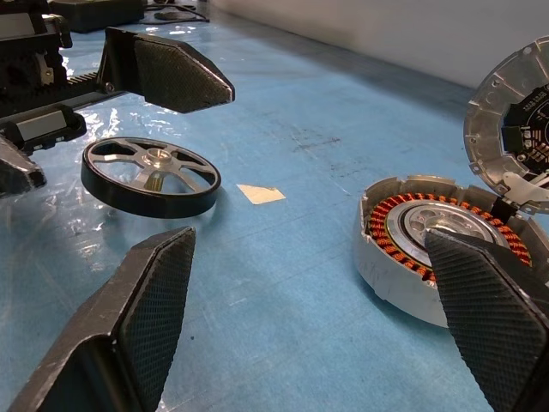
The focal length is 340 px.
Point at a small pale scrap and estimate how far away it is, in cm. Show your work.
Location: (260, 193)
Opposite edges: (244, 194), (285, 198)
Size in pixels = √((285 − 244)² + (198 − 194)²) = 41 px
Actual size ≈ 2.9 cm
Distance = focal length × actual size / size in pixels = 340 × 2.9 / 41 = 24.0 cm
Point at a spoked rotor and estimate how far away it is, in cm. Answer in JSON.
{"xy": [150, 175], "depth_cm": 19.4}
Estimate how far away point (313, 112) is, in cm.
37.9
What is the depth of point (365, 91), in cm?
46.1
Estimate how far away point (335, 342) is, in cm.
14.7
